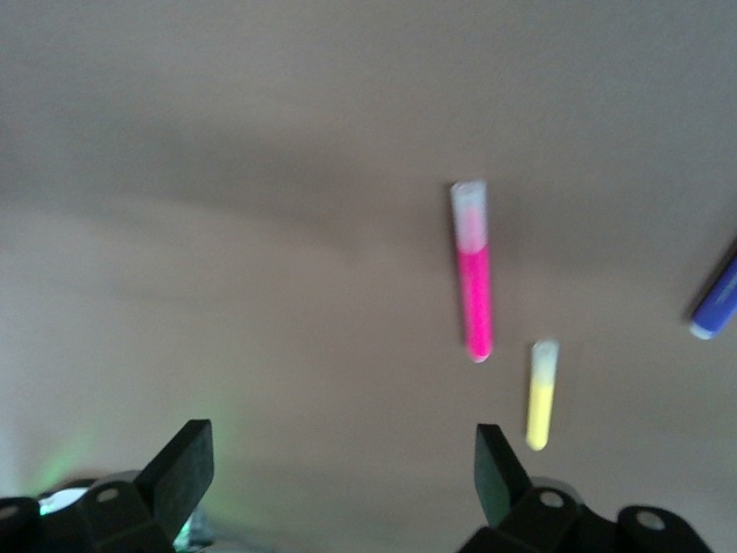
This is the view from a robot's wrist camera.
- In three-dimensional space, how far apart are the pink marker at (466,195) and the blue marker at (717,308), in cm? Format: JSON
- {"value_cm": 16.4}
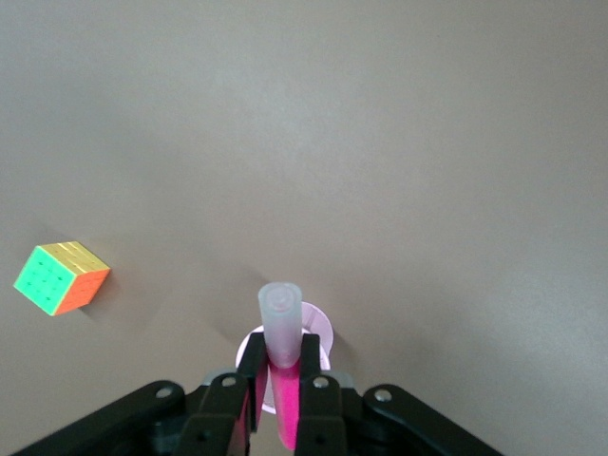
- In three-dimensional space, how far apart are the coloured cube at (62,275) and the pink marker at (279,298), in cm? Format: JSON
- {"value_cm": 38.5}
